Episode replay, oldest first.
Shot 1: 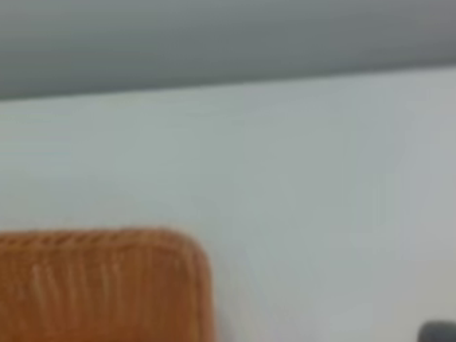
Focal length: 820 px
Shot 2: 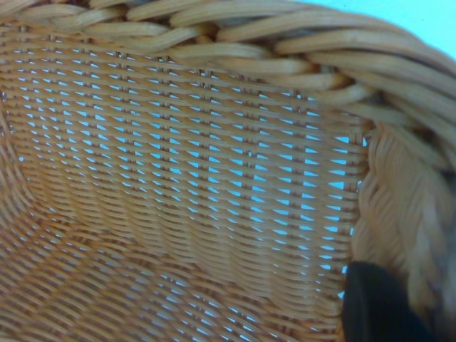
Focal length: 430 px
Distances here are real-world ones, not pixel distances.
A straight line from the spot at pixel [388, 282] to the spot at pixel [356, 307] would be 1.0 cm long.
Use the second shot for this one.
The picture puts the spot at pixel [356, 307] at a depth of 11.0 cm.
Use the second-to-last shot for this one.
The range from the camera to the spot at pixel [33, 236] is 54.8 cm.
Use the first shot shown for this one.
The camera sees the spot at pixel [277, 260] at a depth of 62.7 cm.
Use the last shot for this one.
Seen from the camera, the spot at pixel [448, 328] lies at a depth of 10.8 cm.
